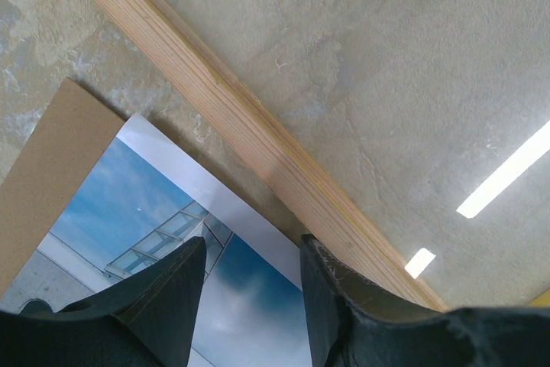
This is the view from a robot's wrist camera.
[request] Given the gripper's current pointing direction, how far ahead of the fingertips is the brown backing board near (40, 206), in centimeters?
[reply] 2.0 cm
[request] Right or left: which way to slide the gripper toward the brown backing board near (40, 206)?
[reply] left
